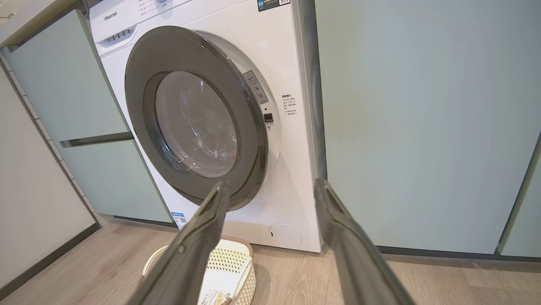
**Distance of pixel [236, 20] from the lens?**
Close to 43.8 cm.

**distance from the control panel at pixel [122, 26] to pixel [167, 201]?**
The distance is about 60.7 cm.

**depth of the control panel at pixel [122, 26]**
It's roughly 52.5 cm from the lens.

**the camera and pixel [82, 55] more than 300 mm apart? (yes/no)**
Yes.

